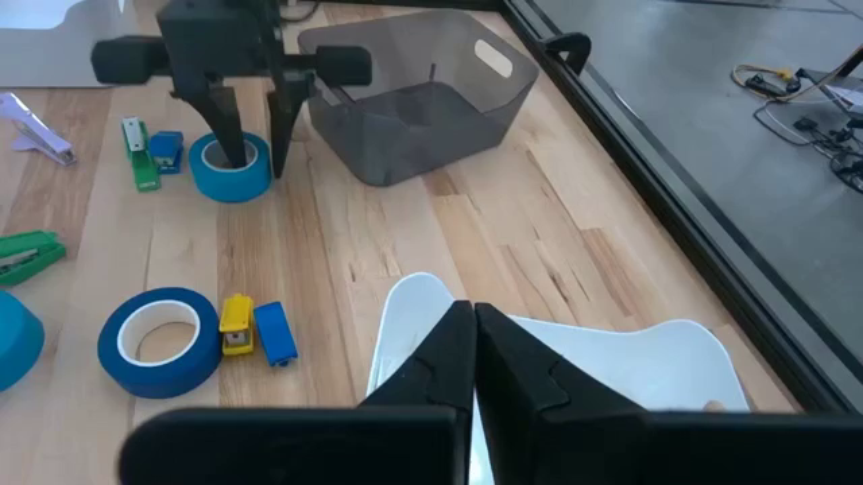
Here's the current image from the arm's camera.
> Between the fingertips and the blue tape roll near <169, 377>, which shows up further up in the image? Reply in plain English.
The fingertips are further up in the image.
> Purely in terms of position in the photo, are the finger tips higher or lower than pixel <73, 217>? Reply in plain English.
In the photo, the finger tips appear lower than pixel <73, 217>.
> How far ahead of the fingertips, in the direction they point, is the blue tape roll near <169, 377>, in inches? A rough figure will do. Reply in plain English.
The fingertips would draw even with the blue tape roll near <169, 377> after a forward move of 4 in.
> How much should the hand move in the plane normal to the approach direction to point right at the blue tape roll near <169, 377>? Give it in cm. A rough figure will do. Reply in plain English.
To center the blue tape roll near <169, 377> on the tool axis, the gripper moves 16 cm to the left and 10 cm down.
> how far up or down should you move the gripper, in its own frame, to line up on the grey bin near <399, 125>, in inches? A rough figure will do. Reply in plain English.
The up/down move of the end effector in its own frame that lines it up with the grey bin near <399, 125> is 1 in up.
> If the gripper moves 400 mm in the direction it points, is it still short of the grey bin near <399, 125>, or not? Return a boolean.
false
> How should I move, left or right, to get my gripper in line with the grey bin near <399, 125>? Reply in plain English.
In the photo, the grey bin near <399, 125> is found to the left of the gripper.
